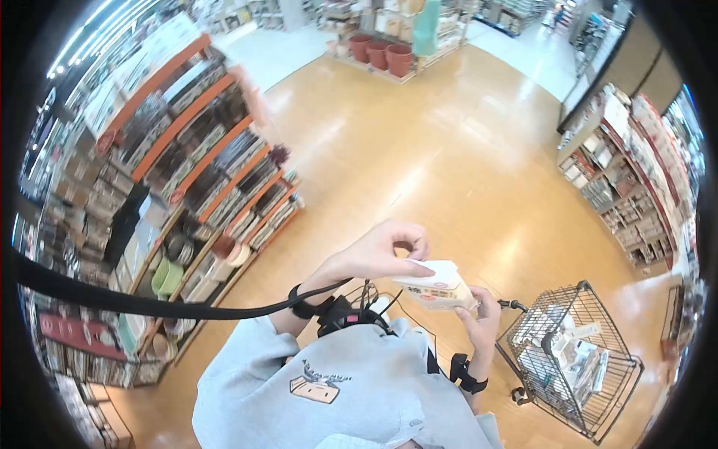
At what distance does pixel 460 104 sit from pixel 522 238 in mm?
1440

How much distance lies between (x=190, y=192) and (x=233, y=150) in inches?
11.21

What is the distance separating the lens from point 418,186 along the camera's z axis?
1.660 meters

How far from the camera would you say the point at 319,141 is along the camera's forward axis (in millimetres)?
1882

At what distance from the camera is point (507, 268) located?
141.4 cm

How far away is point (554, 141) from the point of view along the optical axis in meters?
1.851

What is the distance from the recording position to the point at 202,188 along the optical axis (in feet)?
2.874

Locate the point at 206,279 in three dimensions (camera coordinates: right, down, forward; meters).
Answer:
(-1.119, 0.370, 1.323)

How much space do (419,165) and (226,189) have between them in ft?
4.357

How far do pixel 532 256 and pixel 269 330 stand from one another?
1.781 m

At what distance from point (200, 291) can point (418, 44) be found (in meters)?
2.747

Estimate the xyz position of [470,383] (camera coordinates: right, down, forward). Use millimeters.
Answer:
(210, 309, 344)

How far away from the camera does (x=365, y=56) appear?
6.944ft

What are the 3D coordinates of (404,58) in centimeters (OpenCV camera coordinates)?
(43.7, -183.3, 199.7)

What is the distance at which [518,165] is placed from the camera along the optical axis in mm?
1671

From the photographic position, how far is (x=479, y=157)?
5.526 ft

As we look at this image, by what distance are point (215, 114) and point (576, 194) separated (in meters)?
2.847

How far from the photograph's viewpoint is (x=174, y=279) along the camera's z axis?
1.115 metres
